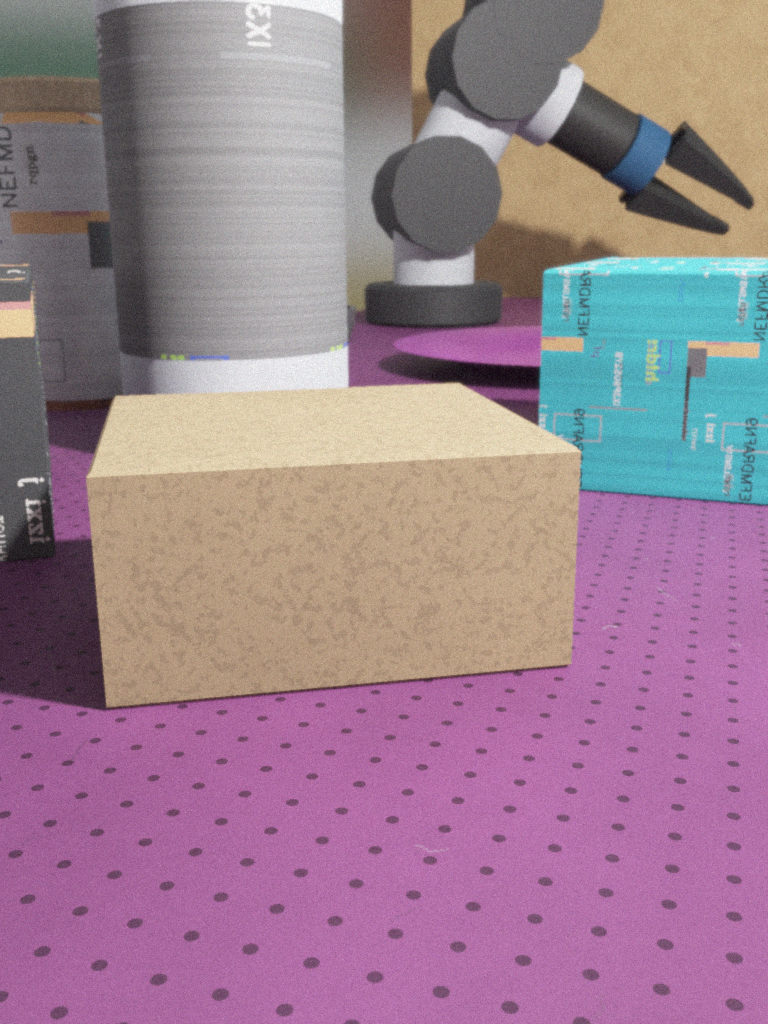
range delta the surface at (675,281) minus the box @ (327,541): 12.4 cm
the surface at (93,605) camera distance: 24.0 cm
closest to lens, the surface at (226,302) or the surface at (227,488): the surface at (227,488)
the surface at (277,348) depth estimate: 36.3 cm
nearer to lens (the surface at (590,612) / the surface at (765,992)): the surface at (765,992)
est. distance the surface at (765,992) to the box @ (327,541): 10.1 cm
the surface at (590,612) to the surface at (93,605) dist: 11.5 cm
